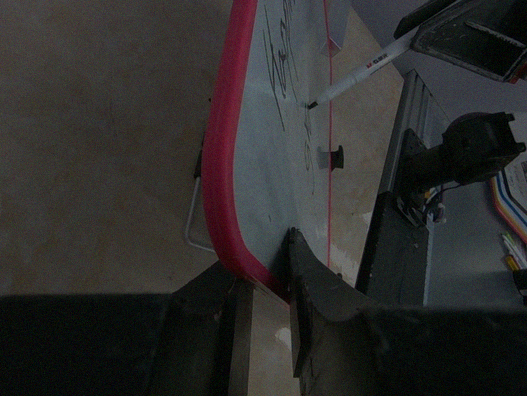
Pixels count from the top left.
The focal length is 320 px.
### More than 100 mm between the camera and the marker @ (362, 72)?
yes

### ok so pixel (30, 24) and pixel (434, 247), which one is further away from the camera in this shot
pixel (434, 247)

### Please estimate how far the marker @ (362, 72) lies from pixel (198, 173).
147 mm

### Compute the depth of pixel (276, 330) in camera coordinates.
290 mm

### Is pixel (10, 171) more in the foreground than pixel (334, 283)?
no

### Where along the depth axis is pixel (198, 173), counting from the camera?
268 mm

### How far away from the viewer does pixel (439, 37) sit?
204 mm

